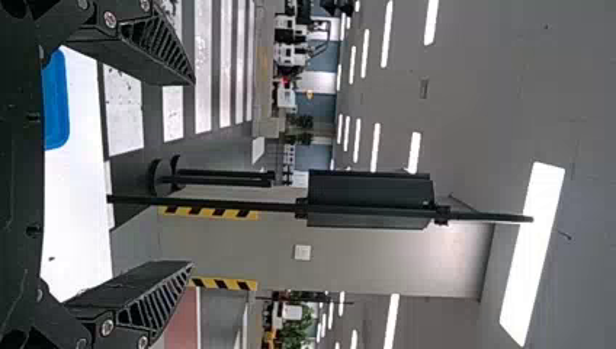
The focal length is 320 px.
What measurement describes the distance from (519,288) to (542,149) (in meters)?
0.948

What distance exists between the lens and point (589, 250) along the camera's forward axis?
163.2cm

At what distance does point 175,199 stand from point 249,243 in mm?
887

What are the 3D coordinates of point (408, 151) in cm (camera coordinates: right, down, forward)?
(141.2, -29.3, 442.5)

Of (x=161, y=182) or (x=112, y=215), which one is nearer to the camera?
(x=112, y=215)

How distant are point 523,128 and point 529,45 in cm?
57.1

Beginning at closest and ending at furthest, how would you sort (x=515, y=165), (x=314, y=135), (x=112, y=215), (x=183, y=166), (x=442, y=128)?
1. (x=112, y=215)
2. (x=515, y=165)
3. (x=183, y=166)
4. (x=442, y=128)
5. (x=314, y=135)

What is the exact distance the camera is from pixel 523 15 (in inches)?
87.43

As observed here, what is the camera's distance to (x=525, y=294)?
2050 mm

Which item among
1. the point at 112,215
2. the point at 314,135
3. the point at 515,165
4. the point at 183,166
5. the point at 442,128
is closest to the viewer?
the point at 112,215

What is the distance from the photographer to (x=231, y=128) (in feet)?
14.371

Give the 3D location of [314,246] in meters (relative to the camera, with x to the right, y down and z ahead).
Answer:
(0.045, 0.570, 2.431)

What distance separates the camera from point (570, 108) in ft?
5.896

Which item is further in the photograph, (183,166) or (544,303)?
(183,166)

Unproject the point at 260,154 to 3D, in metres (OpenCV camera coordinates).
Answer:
(-1.057, -0.395, 6.967)

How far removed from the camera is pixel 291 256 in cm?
244.4

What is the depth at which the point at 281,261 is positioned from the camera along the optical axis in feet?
8.038

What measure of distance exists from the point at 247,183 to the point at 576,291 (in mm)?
2103

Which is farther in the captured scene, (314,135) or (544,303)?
(314,135)

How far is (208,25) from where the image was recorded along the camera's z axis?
3.205m

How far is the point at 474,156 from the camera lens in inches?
108.72

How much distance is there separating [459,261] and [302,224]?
127.4cm

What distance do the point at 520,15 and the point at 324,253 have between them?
2272mm
